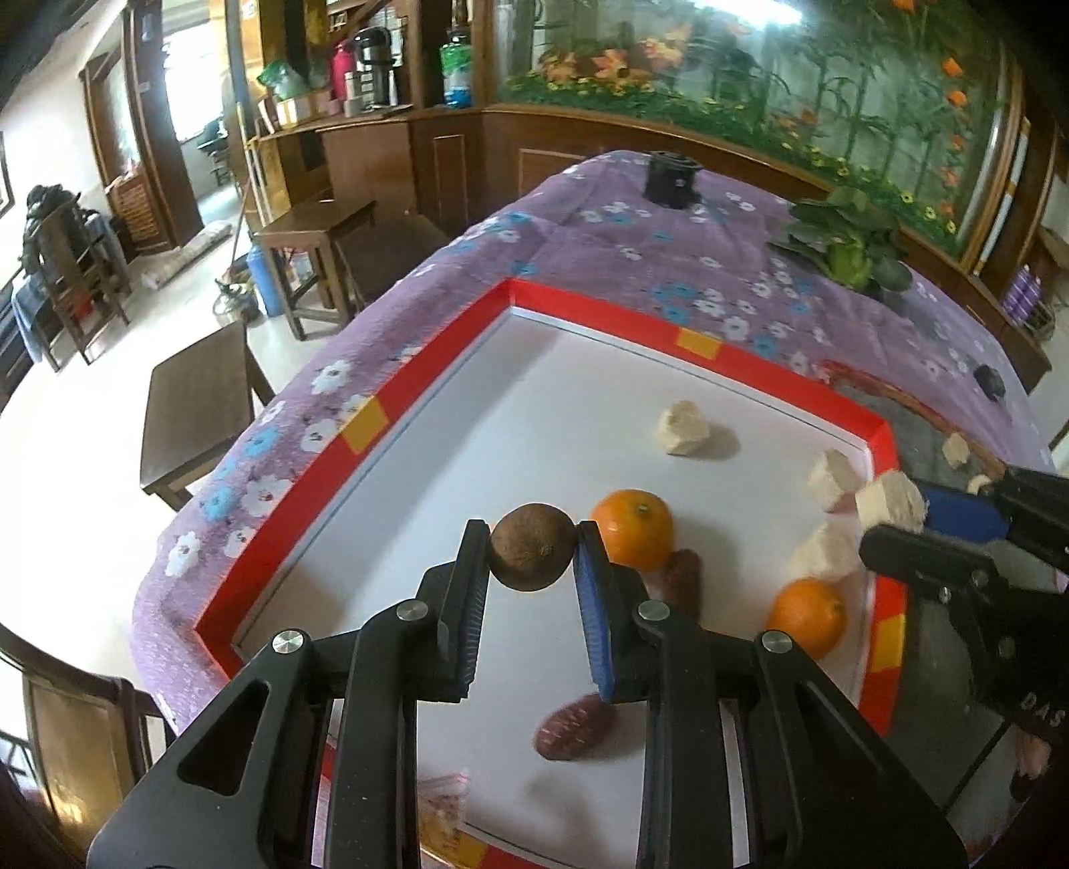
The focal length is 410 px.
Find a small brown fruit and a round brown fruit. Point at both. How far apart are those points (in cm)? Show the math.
Small brown fruit: at (576, 728), depth ~ 10.7 cm
Round brown fruit: at (532, 544), depth ~ 10.6 cm
Gap in the image plane ~ 6.7 cm
Depth gap = 10.7 - 10.6 = 0.1 cm
Total distance = sqrt(gap in the image plane**2 + depth gap**2) = sqrt(6.7**2 + 0.1**2) = 6.7 cm
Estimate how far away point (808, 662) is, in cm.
5.6
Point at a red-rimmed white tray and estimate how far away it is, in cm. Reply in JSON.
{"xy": [540, 396], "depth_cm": 21.6}
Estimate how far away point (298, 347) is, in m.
1.343
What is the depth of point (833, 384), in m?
0.232
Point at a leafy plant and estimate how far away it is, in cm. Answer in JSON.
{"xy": [848, 236], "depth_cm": 29.9}
